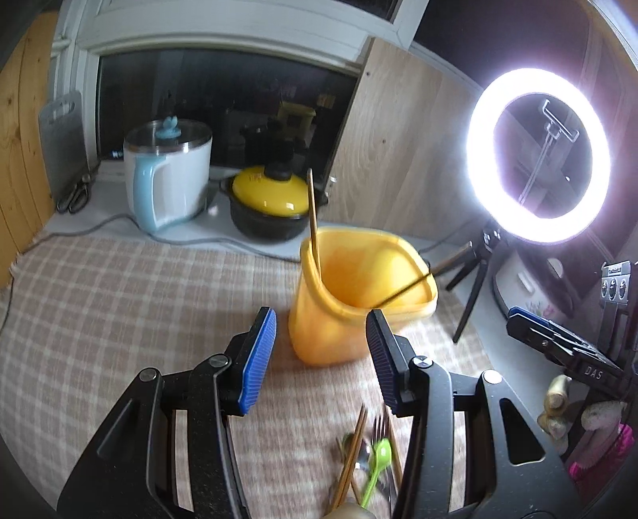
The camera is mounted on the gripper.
point (332, 80) / point (463, 323) distance (inches) ... 21.9
lens-to-point (290, 99) distance (inches) ... 18.1
point (175, 145) camera distance (inches) ... 11.9
